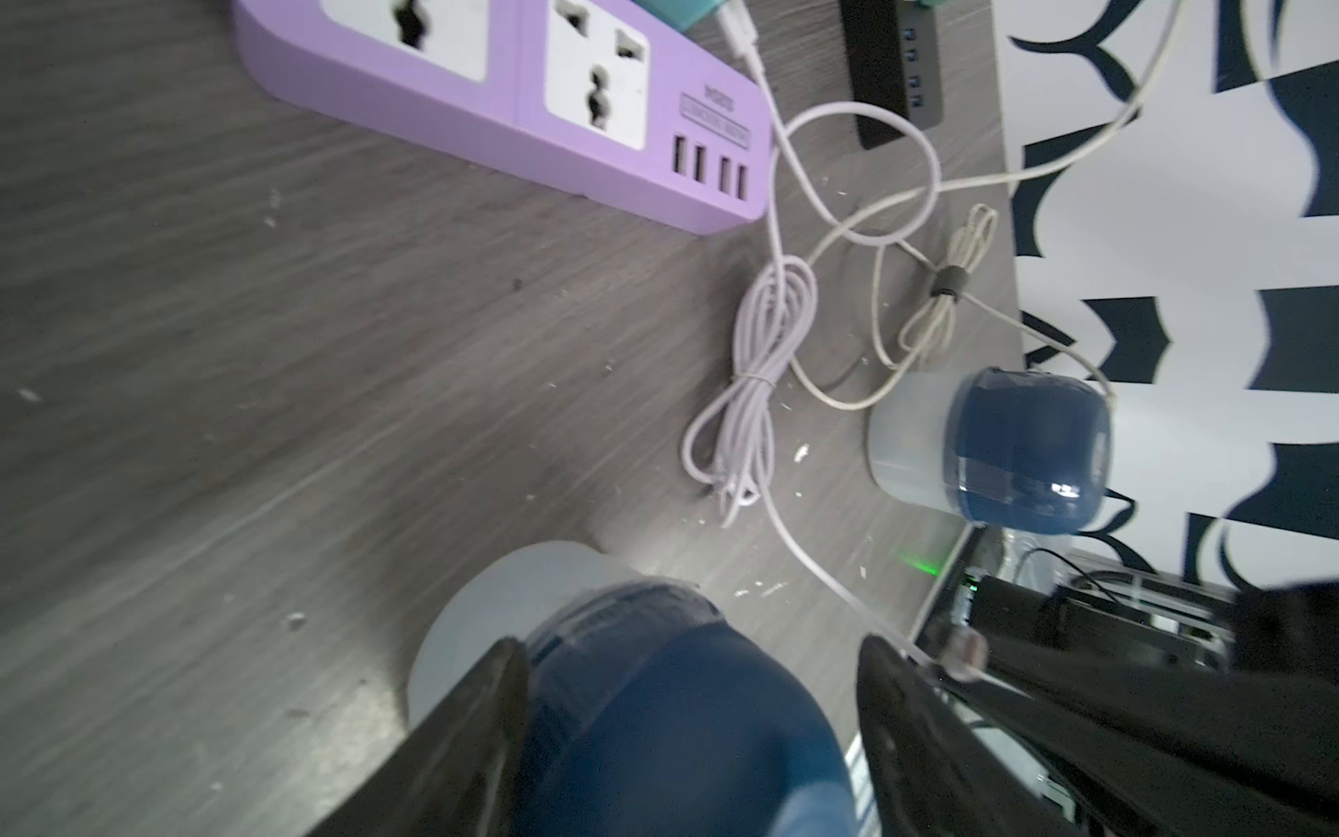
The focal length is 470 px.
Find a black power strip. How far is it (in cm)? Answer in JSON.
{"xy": [890, 27], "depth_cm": 24.8}
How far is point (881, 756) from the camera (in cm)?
8.4
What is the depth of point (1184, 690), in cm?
10.5
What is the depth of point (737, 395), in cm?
21.4
